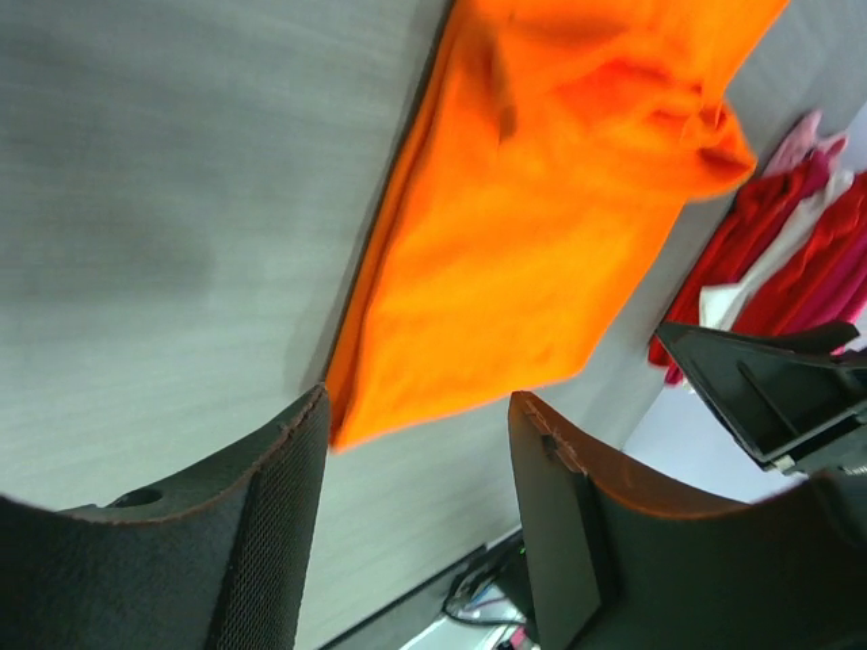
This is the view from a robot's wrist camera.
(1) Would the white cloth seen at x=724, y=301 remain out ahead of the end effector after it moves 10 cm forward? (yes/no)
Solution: yes
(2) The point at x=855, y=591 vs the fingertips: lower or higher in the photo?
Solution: In the photo, the point at x=855, y=591 appears lower than the fingertips.
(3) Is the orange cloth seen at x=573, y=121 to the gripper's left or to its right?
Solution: Right.
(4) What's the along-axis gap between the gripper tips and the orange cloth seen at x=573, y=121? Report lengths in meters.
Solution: Estimated 0.091 m.
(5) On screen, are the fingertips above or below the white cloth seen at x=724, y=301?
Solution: In the shot, the fingertips are below the white cloth seen at x=724, y=301.
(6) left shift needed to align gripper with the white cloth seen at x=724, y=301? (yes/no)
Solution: no
